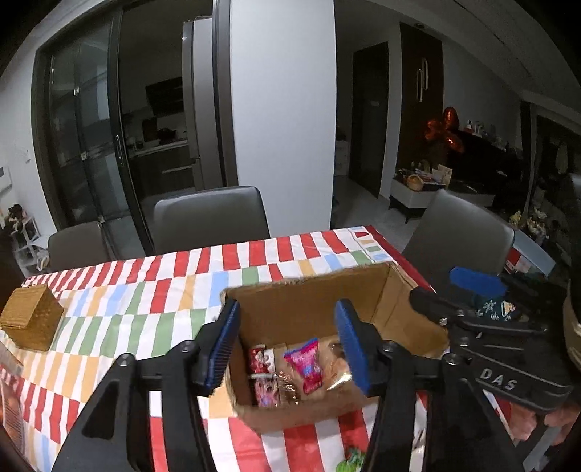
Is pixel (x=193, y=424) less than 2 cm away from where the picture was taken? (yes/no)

no

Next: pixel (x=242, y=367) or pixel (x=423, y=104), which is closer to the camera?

pixel (x=242, y=367)

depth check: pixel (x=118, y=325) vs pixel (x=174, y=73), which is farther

pixel (x=174, y=73)

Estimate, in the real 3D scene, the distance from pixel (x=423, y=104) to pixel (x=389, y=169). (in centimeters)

approximately 93 cm

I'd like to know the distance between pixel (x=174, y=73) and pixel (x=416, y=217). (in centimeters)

approximately 369 cm

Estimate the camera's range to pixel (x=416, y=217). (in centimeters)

approximately 226 cm

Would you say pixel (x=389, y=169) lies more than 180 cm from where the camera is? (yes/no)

yes

